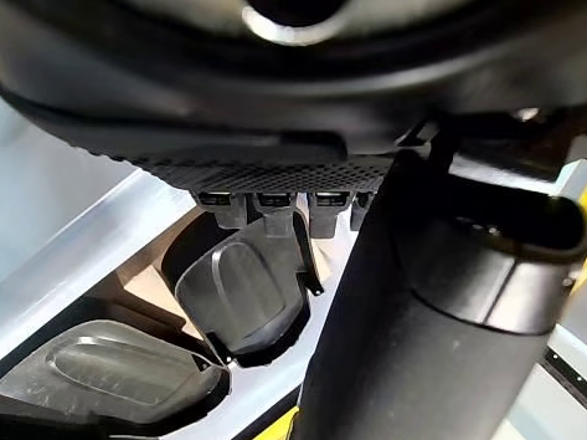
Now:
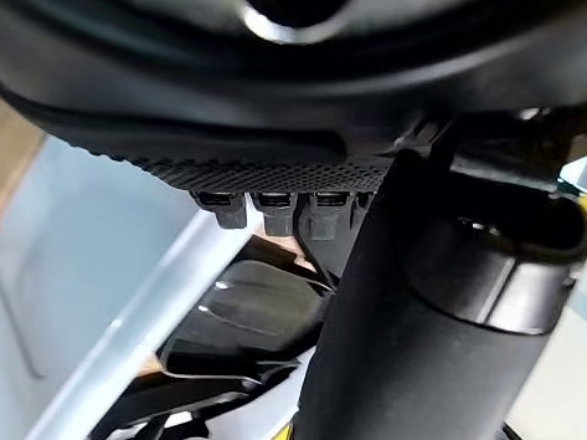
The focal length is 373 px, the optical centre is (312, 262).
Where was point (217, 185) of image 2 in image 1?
on the gripper
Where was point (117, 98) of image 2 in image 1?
on the gripper
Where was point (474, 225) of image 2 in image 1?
on the gripper
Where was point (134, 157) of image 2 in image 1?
on the gripper
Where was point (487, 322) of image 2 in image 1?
on the gripper
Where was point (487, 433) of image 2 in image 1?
on the gripper
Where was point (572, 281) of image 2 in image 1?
on the gripper
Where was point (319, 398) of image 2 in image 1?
on the gripper
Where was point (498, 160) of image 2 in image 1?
on the gripper
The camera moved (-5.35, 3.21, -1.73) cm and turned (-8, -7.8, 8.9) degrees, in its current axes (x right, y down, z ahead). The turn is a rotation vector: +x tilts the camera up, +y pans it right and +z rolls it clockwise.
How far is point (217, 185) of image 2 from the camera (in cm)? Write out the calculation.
Same point in image 1: it moves with the camera, so can't triangulate
Estimated depth ≈ 8.7 cm
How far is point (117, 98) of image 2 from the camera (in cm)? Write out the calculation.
Same point in image 1: it moves with the camera, so can't triangulate
Estimated depth ≈ 5.1 cm
